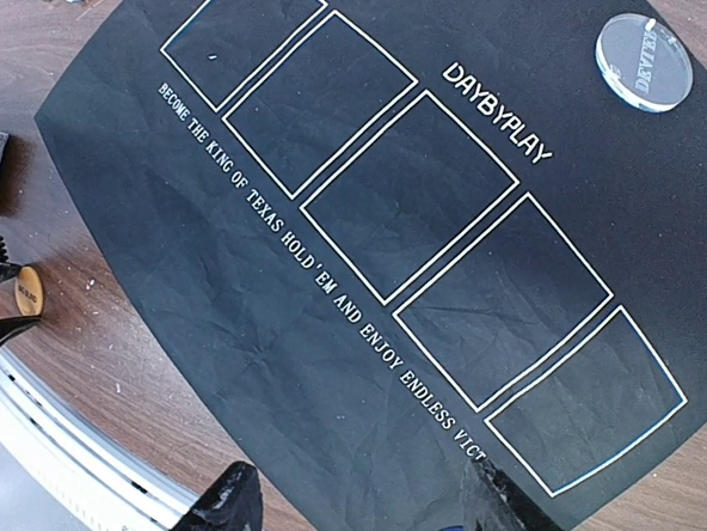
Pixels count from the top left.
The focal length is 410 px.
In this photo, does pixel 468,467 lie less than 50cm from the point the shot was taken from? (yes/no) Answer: yes
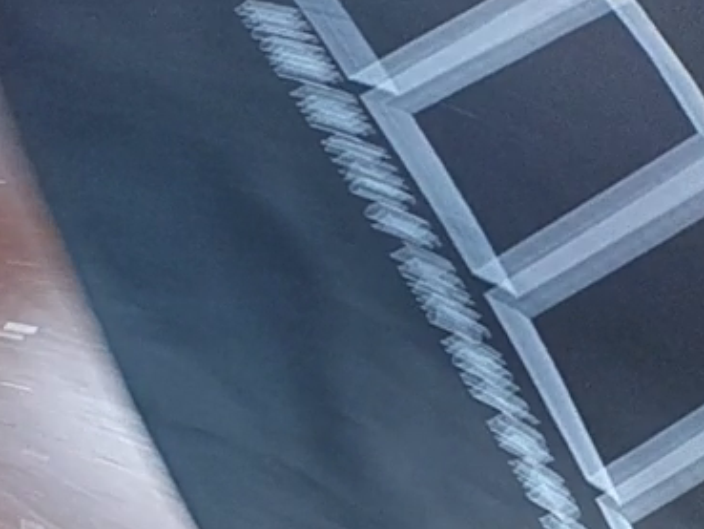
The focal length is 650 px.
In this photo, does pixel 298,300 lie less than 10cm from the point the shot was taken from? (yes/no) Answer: no
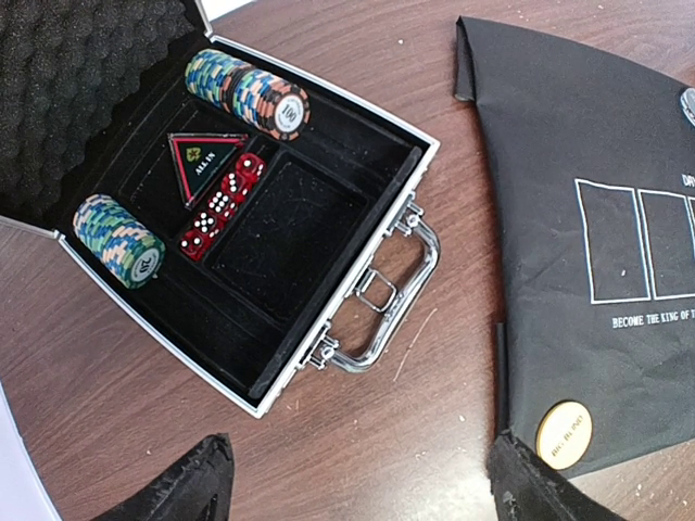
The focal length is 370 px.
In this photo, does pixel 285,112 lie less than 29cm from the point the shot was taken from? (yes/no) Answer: yes
